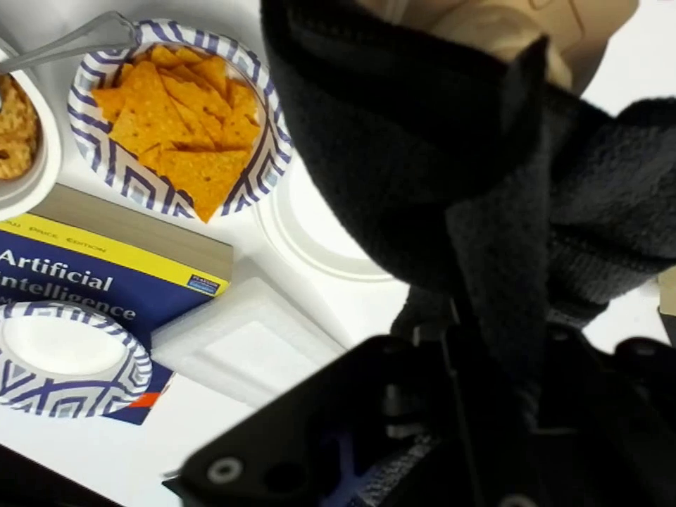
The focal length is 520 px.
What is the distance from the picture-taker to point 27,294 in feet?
1.51

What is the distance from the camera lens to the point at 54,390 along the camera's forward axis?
514 mm

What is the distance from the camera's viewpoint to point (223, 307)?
0.47 metres

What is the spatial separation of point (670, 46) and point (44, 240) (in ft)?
1.70

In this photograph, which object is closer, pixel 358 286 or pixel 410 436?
pixel 410 436

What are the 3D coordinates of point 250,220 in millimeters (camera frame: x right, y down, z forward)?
(-78, -30, 475)

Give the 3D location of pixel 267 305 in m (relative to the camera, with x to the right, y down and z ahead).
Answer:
(-0.061, 0.046, 0.465)

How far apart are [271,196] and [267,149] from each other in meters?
0.05

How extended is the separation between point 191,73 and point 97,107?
0.231 ft

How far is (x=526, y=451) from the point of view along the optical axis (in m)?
0.08

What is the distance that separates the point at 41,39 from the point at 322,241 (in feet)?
0.85

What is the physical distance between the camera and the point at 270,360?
0.53 m

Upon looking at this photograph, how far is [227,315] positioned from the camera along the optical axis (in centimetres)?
46.2

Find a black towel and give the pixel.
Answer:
(417, 141)

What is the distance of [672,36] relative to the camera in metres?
0.39

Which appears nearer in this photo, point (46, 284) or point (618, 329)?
point (46, 284)

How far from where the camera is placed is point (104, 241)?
0.43 meters

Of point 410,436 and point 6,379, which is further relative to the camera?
point 6,379
